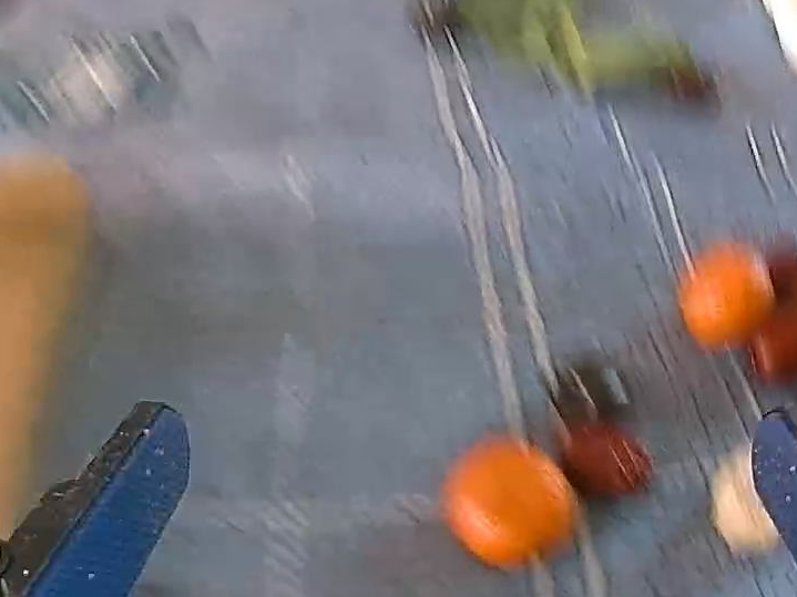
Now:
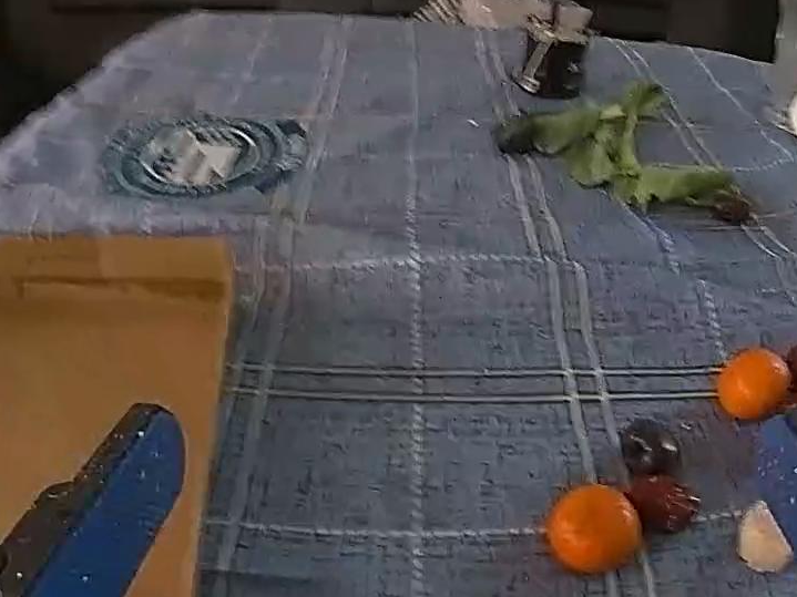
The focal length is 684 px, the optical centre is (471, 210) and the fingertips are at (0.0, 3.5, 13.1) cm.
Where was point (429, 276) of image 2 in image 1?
[328, 189]
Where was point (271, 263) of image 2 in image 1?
[149, 193]
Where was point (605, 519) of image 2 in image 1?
[525, 496]
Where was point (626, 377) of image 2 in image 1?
[564, 296]
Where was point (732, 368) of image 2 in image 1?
[699, 278]
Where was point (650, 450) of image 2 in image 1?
[591, 396]
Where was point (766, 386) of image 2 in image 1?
[742, 299]
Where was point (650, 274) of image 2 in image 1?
[595, 168]
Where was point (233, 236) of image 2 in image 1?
[111, 166]
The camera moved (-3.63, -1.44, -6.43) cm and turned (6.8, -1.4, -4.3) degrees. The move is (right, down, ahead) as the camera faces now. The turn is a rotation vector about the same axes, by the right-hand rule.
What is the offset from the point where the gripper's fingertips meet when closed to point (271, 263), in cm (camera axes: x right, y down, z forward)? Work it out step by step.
Match in image 1: (149, 193)
Lens distortion: too large to triangulate
Depth ≈ 35.4 cm
Right of the camera ≈ -10.7 cm
Down from the camera ≈ 2.8 cm
From the fingertips = (right, down, depth) - fingertips = (-10.7, 2.8, 35.4) - (0.0, 3.5, 13.1) = (-10.7, -0.7, 22.3) cm
Is that point where the fingertips would close? no
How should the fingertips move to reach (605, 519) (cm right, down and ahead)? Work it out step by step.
Match in image 1: (525, 496)
Lens distortion: too large to triangulate
Depth ≈ 22.1 cm
Right of the camera ≈ 4.7 cm
Down from the camera ≈ 10.9 cm
From the fingertips = (right, down, depth) - fingertips = (4.7, 10.9, 22.1) - (0.0, 3.5, 13.1) = (4.7, 7.4, 9.0) cm
Is that point where the fingertips would close? no
